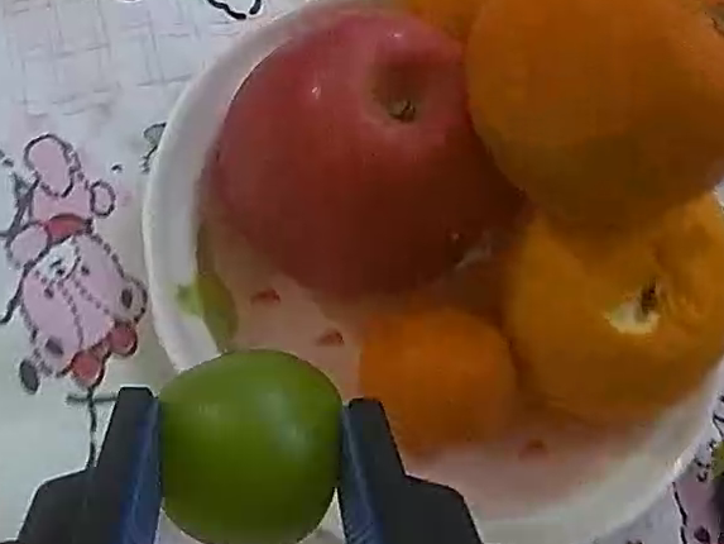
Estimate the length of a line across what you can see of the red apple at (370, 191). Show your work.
Real span ≈ 7.7 cm
Opposite edges: (289, 41), (422, 286)
Apparent span = sqrt((422 - 289)^2 + (286 - 41)^2) = 279 px
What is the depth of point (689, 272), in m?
0.187
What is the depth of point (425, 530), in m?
0.087
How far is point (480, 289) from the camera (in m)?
0.220
